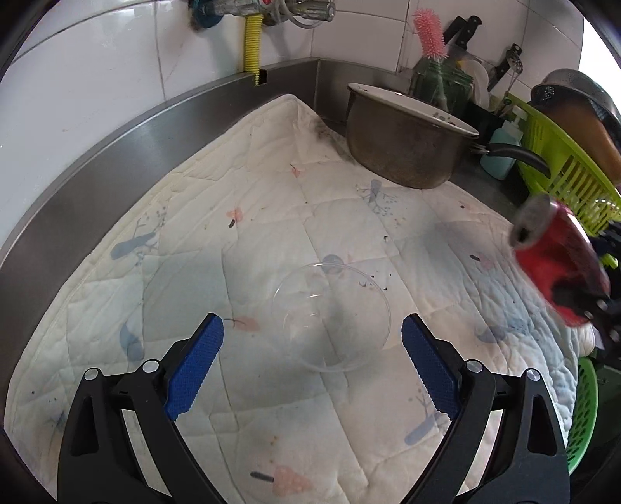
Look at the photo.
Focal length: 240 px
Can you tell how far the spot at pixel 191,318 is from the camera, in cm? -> Its depth is about 15.7 cm.
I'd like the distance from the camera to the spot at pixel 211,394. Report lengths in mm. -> It's roughly 126 mm from the lens.
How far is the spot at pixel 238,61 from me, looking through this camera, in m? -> 0.206 m, roughly.
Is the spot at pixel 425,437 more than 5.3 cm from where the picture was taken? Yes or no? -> Yes.
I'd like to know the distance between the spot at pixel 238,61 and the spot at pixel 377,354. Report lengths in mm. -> roughly 329 mm
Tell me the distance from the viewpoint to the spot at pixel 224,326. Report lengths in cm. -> Maybe 15.8 cm.
